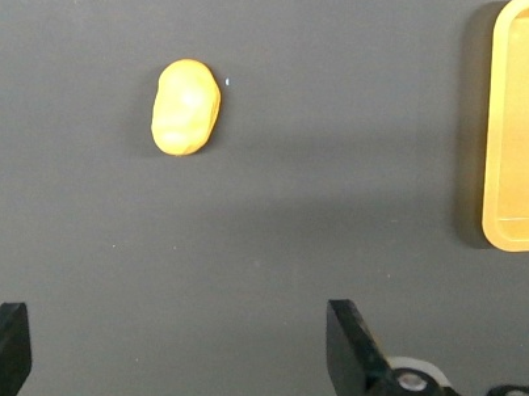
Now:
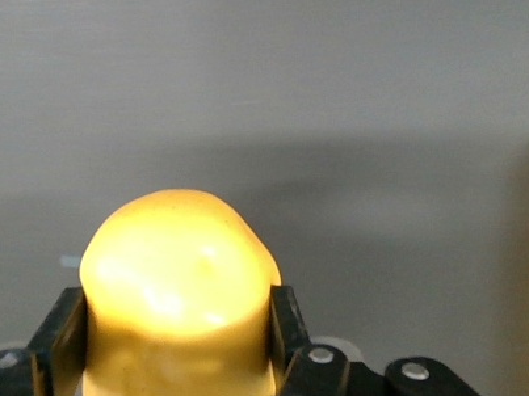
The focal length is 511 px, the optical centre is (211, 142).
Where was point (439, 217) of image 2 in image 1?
[425, 52]
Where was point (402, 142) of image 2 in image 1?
[404, 11]
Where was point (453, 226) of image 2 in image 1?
[433, 57]
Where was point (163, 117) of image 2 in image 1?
[278, 1]
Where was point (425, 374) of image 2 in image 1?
on the gripper
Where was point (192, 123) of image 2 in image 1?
[293, 4]
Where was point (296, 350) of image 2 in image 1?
on the gripper
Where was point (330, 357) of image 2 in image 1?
on the gripper
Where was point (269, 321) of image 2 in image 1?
on the gripper
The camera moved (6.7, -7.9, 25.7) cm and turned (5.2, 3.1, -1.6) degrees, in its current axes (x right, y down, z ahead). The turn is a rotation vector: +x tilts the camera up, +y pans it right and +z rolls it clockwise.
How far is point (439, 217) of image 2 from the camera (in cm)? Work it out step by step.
Same point in image 1: (425, 52)
Lens distortion: small
Corrected for the turn = (425, 52) rotated by (-5.2, -3.1, 1.6) degrees = (393, 106)
Parallax in y = 106 - 217 = -111 px
Pixels from centre = 106 - 142 = -36 px
Depth = (focal length * move down - pixels from centre * move ahead) / parallax = (511 * (-7.9) - (-36) * 25.7) / (-111) = (-4036.9 - (-925.2)) / (-111) = -3111.7 / (-111) = 28.0 cm
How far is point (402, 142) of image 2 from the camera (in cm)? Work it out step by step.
Same point in image 1: (404, 11)
Lens distortion: small
Corrected for the turn = (404, 11) rotated by (-5.2, -3.1, 1.6) degrees = (373, 66)
Parallax in y = 66 - 142 = -76 px
Pixels from centre = 66 - 142 = -76 px
Depth = (focal length * move down - pixels from centre * move ahead) / parallax = (511 * (-7.9) - (-76) * 25.7) / (-76) = (-4036.9 - (-1953.2)) / (-76) = -2083.7 / (-76) = 27.4 cm
